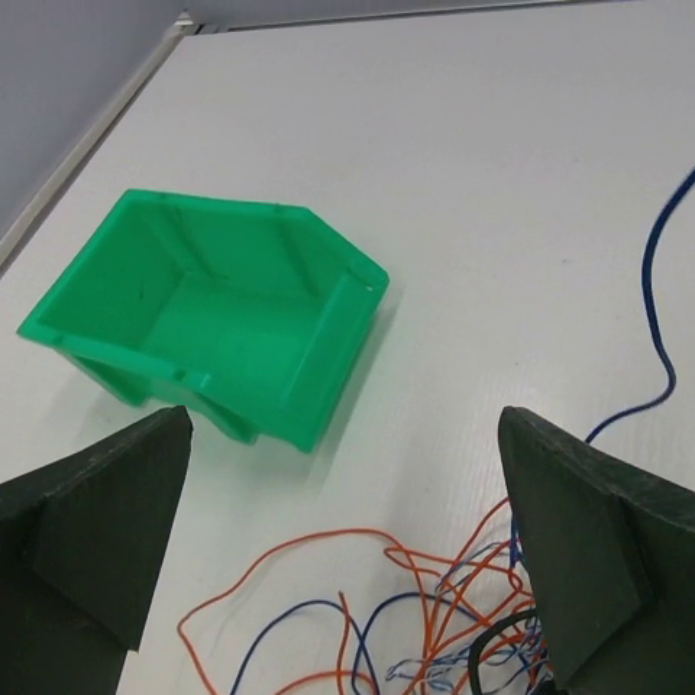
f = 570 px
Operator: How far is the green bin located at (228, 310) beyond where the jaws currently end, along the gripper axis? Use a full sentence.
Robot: The forward offset of the green bin located at (228, 310) from the gripper's fingertips along the tool axis is 19.3 cm.
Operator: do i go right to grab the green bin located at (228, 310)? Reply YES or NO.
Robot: NO
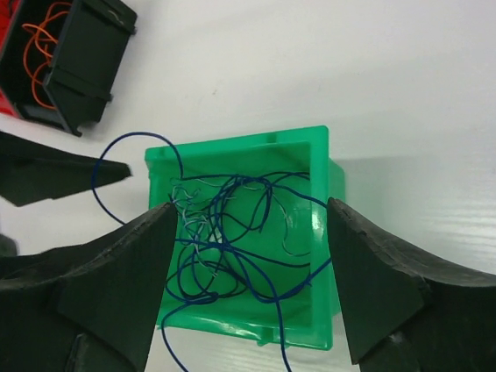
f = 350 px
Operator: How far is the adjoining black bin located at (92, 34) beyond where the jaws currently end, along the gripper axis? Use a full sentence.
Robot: The forward offset of the adjoining black bin located at (92, 34) from the gripper's fingertips along the tool axis is 27.5 cm.
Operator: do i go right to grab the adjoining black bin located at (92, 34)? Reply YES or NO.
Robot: NO
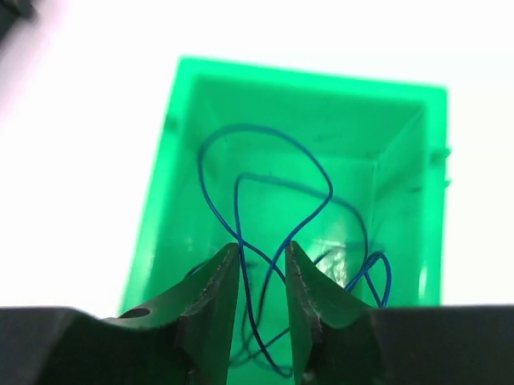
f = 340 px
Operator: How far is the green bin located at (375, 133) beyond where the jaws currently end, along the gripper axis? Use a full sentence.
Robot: The forward offset of the green bin located at (375, 133) from the gripper's fingertips along the tool axis is 6.3 cm.
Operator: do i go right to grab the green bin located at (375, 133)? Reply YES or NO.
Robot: YES
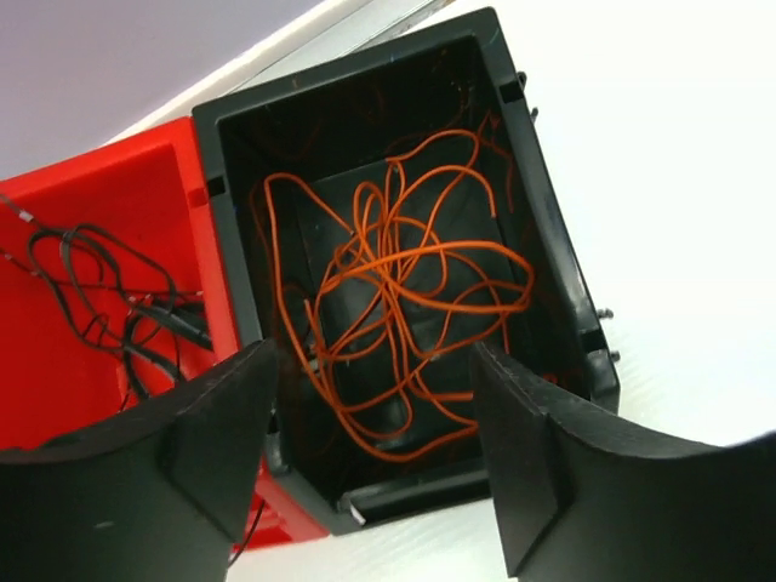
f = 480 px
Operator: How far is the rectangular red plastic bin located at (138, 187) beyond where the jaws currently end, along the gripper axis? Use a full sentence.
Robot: The forward offset of the rectangular red plastic bin located at (138, 187) from the gripper's fingertips along the tool axis is 8.2 cm.
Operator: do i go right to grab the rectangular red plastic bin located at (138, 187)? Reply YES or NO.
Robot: NO
